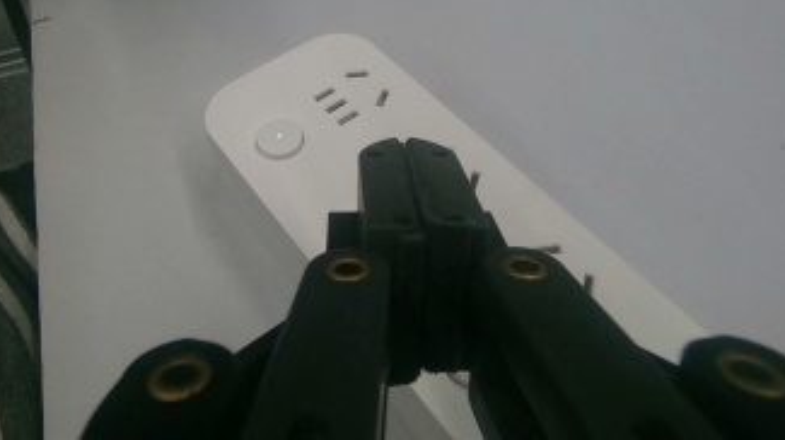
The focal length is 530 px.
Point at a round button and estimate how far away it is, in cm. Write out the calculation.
Position in the image: (278, 134)
Edge pixels: (257, 139), (303, 139)
Size in pixels = 303 − 257 = 46 px
Actual size ≈ 1.5 cm
Depth = focal length × actual size / size in pixels = 530 × 1.5 / 46 = 17.3 cm
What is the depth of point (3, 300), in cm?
22.7
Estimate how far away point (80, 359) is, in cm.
16.1
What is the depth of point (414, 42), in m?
0.241
